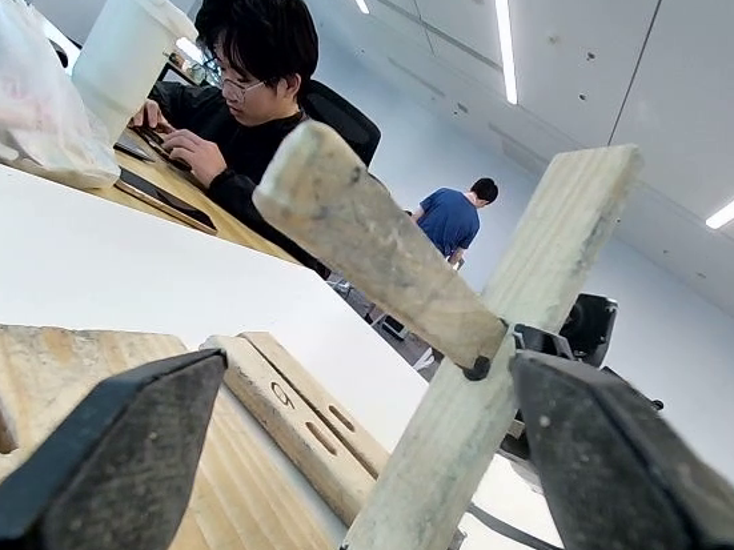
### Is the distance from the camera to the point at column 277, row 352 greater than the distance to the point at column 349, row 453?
yes

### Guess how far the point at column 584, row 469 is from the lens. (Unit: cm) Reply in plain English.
Depth: 6.6 cm.

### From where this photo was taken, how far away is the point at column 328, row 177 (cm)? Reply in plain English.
Depth: 8.9 cm.

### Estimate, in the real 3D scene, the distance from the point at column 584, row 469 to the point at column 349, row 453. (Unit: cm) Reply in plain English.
Best guess: 23.4 cm.

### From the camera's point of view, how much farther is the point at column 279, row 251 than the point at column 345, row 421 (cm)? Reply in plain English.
About 54.1 cm.

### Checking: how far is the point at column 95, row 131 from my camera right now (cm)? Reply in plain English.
50.6 cm, roughly.

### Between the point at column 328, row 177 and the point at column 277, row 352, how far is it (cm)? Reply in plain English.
Looks like 27.1 cm.

